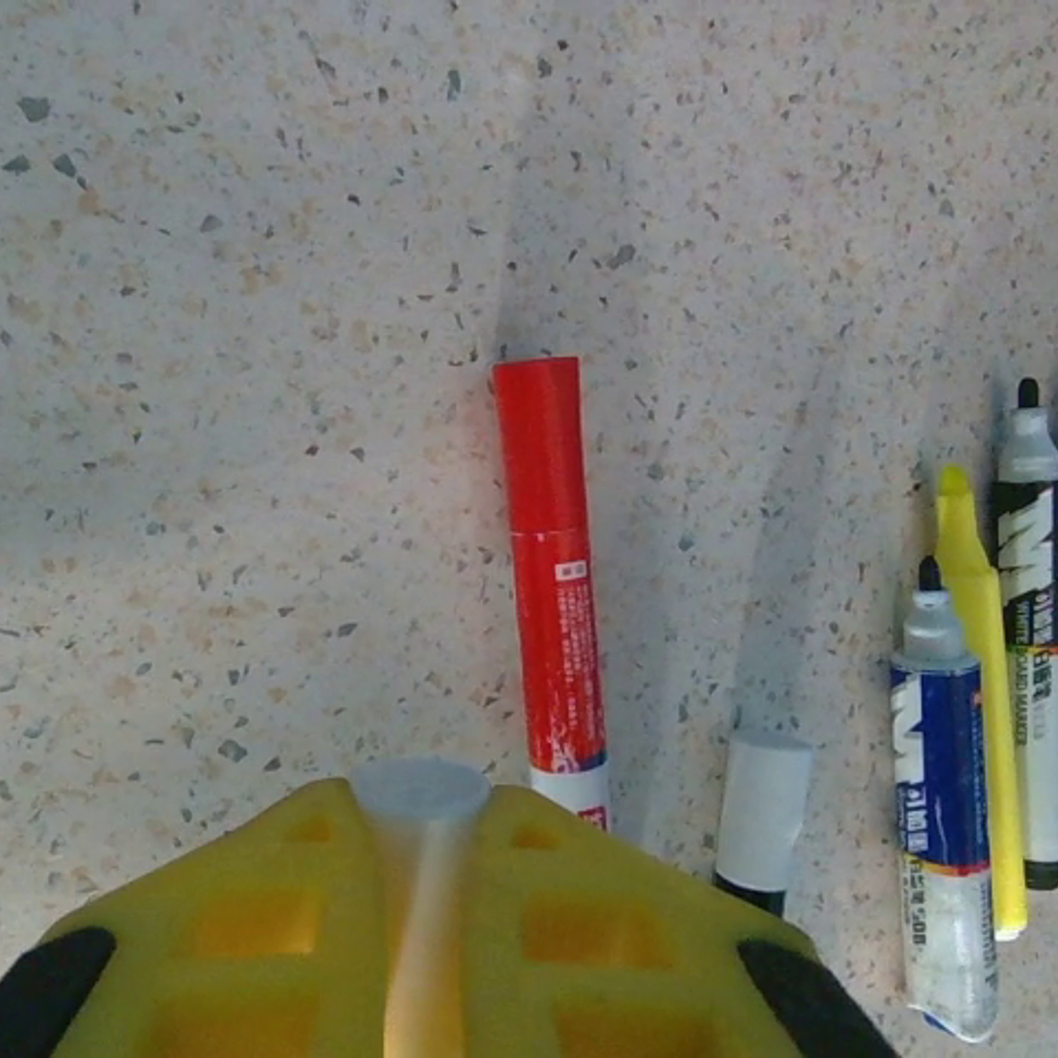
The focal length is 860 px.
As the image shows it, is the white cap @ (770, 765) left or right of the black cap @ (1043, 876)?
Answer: Left
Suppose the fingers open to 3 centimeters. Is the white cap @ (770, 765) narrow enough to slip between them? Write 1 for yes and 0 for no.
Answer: 1
